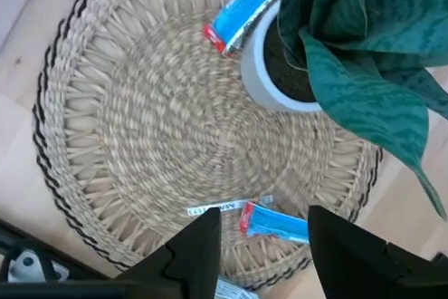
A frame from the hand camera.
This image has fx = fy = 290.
fingertips to the blue granola bar at (273, 223) (cm; positive means right and up and forward)	[3, -11, 17]
